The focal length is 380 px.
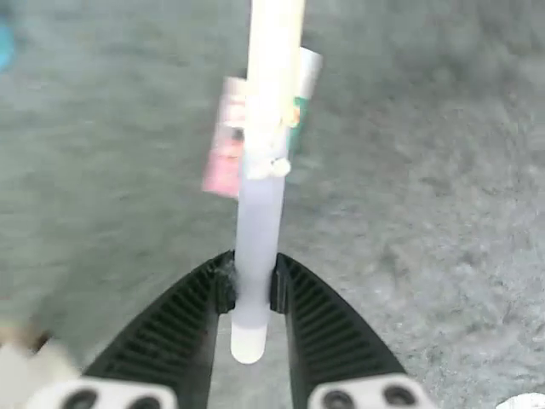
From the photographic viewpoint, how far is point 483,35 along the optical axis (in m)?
0.205

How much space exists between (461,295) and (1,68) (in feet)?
0.992

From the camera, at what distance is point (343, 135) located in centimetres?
21.8

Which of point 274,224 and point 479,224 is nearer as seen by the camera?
point 274,224

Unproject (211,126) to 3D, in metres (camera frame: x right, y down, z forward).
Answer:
(-0.037, -0.043, 0.209)

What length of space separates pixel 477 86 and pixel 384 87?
5.3 centimetres

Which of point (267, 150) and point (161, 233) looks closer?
point (267, 150)

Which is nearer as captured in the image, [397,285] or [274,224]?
[274,224]

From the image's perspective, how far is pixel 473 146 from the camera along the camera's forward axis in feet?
0.746

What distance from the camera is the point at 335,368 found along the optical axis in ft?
0.279

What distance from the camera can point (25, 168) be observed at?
209mm

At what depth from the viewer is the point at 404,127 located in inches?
8.63

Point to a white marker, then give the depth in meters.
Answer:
(261, 182), 0.112 meters

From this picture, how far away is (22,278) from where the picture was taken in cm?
23.1

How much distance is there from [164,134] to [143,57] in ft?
0.129

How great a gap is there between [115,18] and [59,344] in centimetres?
20.0

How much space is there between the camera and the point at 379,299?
25.9cm

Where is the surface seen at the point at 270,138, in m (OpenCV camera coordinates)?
(-0.003, -0.018, 0.106)
